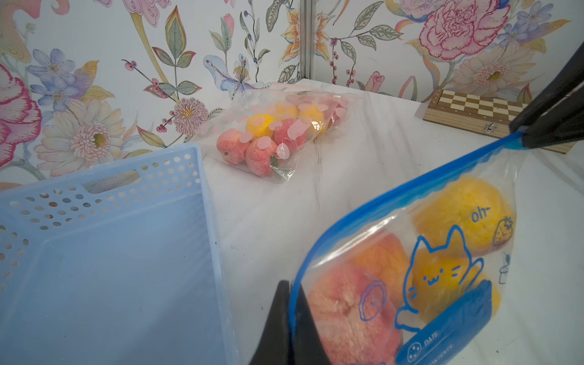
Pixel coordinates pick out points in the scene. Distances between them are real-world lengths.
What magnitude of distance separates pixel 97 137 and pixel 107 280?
24.7 cm

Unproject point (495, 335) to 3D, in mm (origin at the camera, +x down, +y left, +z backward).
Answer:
(145, -202, -200)

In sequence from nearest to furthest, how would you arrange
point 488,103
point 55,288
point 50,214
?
point 55,288 → point 50,214 → point 488,103

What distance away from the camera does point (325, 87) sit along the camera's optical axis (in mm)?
653

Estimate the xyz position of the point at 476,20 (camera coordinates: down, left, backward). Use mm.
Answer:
(-337, -430, -467)

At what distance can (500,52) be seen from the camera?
1.542 ft

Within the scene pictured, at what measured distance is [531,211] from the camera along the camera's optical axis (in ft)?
0.973

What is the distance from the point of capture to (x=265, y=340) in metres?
0.063

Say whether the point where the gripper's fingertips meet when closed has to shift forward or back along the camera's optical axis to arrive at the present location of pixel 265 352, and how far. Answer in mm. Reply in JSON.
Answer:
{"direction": "back", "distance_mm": 37}

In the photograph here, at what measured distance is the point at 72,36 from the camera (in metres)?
0.304

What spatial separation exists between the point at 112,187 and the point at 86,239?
7.8 centimetres

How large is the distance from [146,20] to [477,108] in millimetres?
690

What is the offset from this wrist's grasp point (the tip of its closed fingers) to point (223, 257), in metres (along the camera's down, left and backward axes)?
(0.046, 0.086, -0.171)

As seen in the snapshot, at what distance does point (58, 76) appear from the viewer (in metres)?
0.305

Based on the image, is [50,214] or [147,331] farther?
[50,214]

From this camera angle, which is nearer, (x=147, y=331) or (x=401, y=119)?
(x=147, y=331)

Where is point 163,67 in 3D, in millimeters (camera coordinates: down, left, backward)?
(-210, 255, -414)

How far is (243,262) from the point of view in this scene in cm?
26.0

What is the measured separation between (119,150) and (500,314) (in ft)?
1.982

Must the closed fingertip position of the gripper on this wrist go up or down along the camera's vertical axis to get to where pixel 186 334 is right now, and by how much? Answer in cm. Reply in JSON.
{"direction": "down", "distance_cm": 10.0}

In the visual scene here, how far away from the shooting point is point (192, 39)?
0.443 m

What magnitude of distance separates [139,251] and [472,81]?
78.7 centimetres

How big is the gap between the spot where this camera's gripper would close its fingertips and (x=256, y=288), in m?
0.164

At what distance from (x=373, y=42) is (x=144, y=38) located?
584 millimetres

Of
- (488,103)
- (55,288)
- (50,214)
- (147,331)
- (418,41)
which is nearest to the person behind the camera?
(147,331)

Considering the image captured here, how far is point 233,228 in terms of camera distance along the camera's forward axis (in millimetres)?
297

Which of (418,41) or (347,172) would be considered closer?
(347,172)
